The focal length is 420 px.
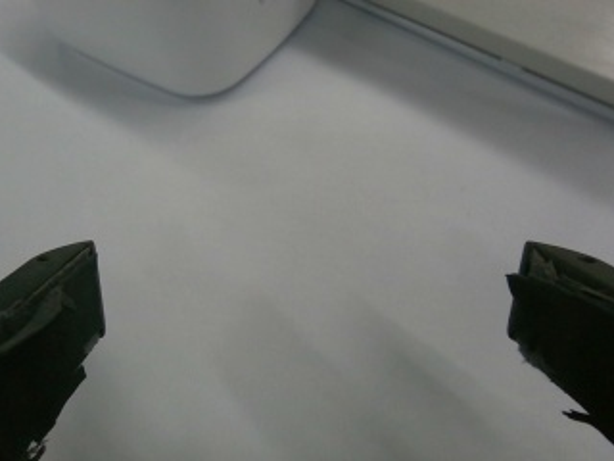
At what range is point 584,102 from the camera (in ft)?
0.606

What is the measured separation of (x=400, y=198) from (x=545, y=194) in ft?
0.179

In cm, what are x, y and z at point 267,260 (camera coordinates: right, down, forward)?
(-1.4, 1.0, 14.7)

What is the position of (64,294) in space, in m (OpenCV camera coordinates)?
(-0.044, 0.012, 0.071)

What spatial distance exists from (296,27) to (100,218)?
0.138m

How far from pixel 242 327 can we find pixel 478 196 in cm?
10.0

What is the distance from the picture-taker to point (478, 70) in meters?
0.200

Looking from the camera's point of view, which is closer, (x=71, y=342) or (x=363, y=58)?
(x=71, y=342)

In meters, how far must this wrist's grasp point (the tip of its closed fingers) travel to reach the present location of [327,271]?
0.035

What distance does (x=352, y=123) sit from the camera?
0.181 metres

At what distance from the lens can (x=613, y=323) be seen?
7.1cm

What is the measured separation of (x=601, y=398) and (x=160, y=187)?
0.475ft

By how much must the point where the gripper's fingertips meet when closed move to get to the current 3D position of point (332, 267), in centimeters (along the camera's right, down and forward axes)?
(1.0, 0.7, 3.4)

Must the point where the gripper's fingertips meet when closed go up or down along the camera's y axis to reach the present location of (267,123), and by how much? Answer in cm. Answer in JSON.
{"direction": "up", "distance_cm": 5.2}

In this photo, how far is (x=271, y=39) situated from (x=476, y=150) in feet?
0.343

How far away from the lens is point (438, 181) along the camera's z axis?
16.7cm

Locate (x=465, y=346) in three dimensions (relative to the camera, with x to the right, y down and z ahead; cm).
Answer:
(4.9, 3.6, 13.4)

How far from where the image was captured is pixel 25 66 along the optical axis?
19.4 centimetres

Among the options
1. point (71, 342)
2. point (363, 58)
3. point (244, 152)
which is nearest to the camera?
point (71, 342)

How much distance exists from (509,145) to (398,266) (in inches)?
2.95

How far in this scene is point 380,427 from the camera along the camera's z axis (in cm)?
12.1

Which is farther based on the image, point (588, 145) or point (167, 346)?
point (588, 145)

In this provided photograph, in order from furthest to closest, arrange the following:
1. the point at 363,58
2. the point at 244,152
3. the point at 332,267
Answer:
the point at 363,58 > the point at 244,152 > the point at 332,267

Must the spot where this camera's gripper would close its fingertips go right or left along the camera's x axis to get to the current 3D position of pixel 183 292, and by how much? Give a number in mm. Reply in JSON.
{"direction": "left", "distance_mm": 40}

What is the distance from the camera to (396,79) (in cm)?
19.6

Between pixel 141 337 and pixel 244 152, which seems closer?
pixel 141 337

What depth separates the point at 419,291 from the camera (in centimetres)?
14.3
